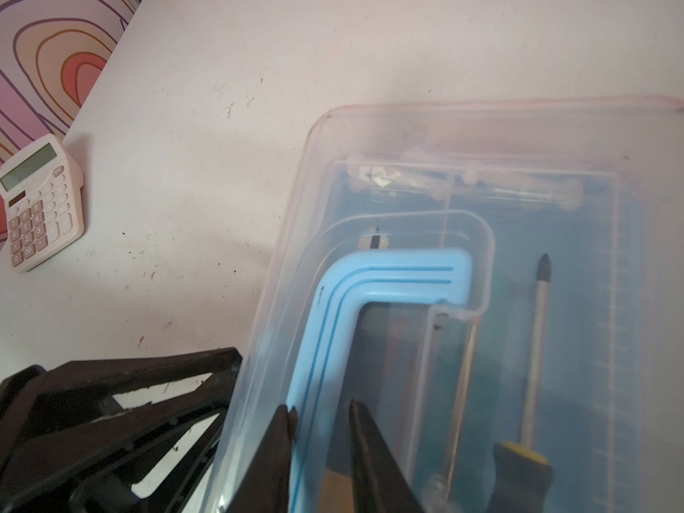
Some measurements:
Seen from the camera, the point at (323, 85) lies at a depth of 30.8 cm.
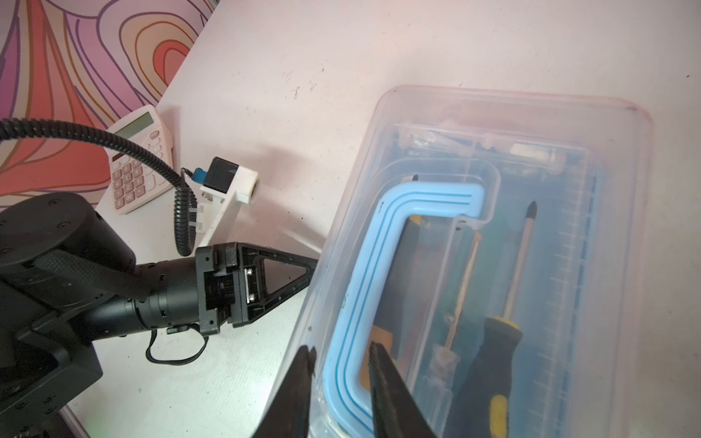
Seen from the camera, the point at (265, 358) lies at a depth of 26.1 cm.
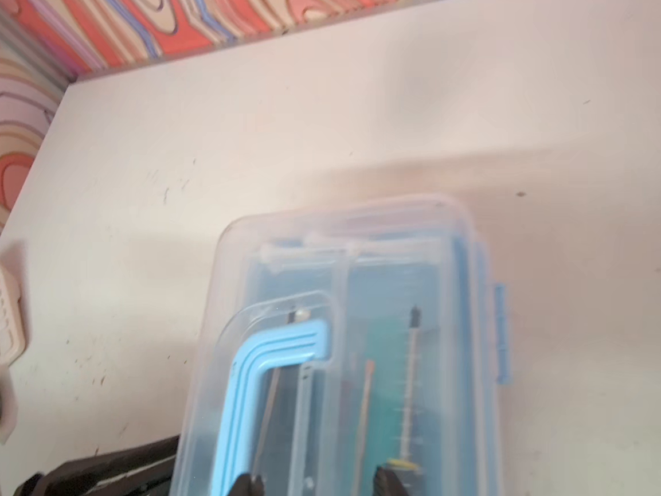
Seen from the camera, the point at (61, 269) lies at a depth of 46.5 cm.
